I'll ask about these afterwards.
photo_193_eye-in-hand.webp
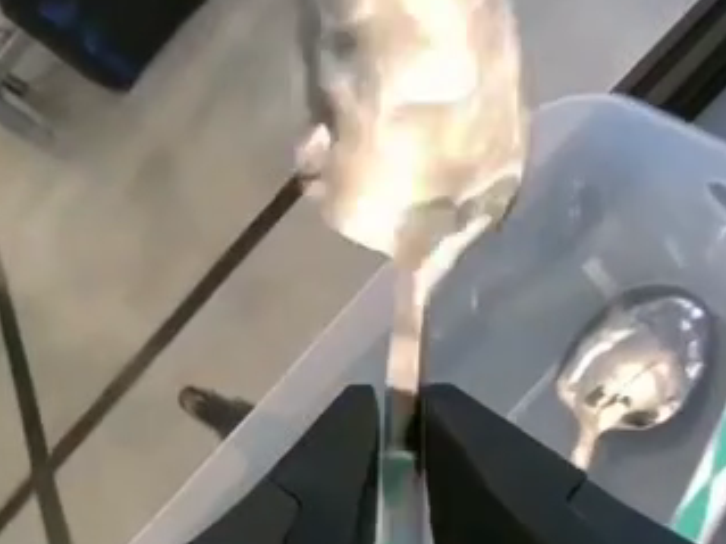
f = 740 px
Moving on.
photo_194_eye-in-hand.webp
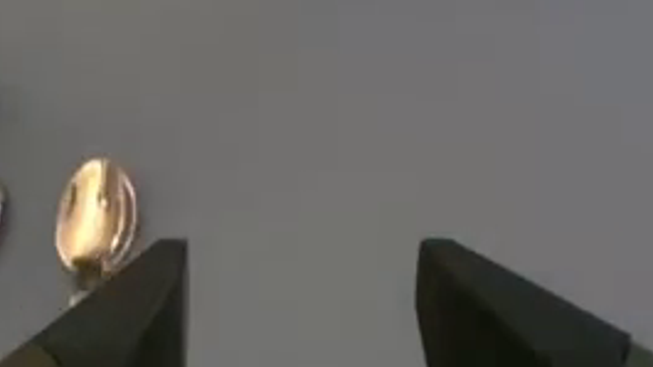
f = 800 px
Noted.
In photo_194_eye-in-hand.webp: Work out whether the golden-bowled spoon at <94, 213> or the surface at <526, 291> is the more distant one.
I think the golden-bowled spoon at <94, 213>.
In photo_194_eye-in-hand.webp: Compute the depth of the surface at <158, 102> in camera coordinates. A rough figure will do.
It's 1 ft away.
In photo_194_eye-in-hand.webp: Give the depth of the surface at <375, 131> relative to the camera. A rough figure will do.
Close to 1 ft.
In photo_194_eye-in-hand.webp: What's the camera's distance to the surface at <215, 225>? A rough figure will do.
The camera is 1 ft from the surface at <215, 225>.
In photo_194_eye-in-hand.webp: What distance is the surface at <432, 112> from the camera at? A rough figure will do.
I'd say 1 ft.
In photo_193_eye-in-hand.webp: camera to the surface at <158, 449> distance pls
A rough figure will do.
Approximately 5 ft.
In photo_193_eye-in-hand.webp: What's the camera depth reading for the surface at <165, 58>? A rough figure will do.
Estimated at 8 ft.
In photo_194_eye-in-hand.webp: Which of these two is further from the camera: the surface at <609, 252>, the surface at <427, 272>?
The surface at <609, 252> is deeper.
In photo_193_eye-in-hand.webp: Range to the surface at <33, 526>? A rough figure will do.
I'd estimate 6 ft.
